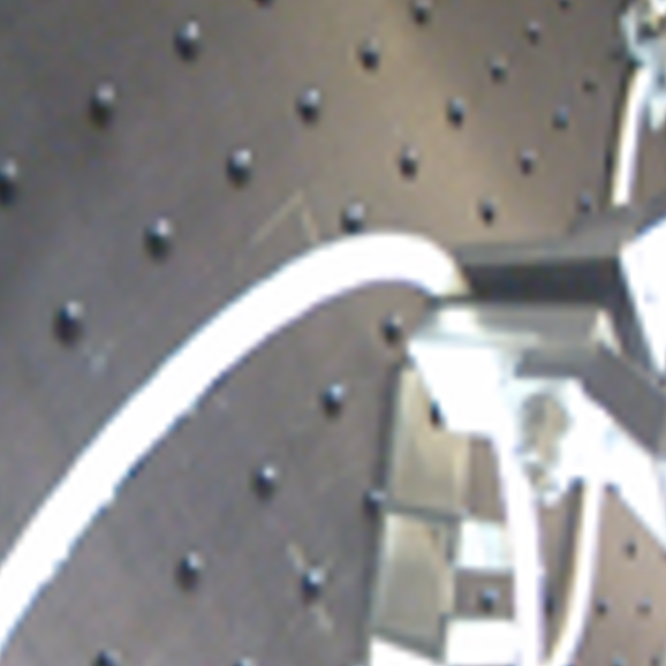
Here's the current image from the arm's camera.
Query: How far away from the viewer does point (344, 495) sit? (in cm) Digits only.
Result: 18.9
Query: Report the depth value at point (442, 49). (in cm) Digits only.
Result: 21.6
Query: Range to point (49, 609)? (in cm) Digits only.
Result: 14.2
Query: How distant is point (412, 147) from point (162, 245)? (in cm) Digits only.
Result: 7.6
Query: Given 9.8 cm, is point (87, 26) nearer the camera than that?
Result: no
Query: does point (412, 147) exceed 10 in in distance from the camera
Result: no
